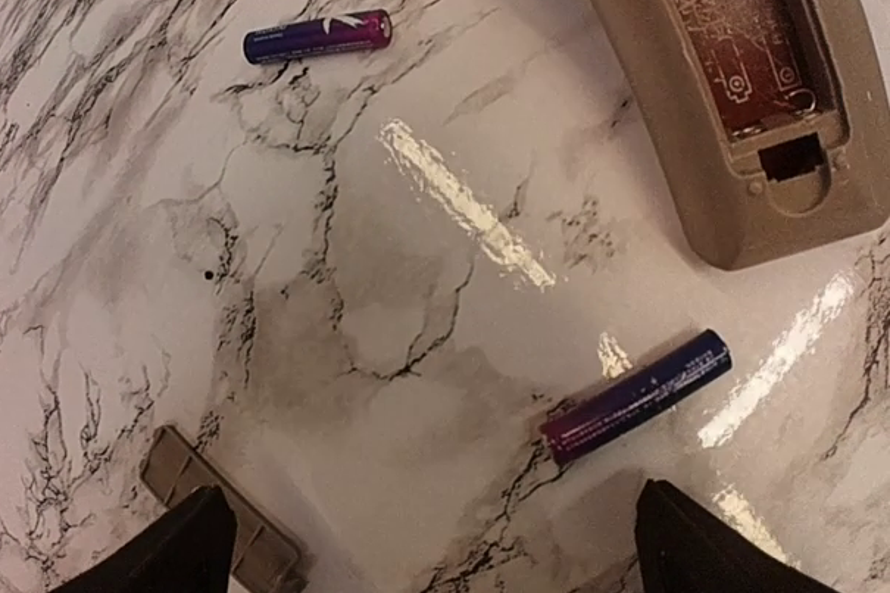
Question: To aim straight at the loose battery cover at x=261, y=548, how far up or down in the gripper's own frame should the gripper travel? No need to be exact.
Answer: Estimate: 3 cm down.

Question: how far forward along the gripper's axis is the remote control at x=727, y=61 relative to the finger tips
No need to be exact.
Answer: Close to 2 cm.

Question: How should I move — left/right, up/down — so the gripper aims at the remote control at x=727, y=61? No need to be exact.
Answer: 5 cm right and 9 cm up should do it.

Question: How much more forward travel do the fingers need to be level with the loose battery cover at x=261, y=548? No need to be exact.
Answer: About 1 cm, forward only.

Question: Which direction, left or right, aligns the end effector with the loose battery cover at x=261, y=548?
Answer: Looks like left.

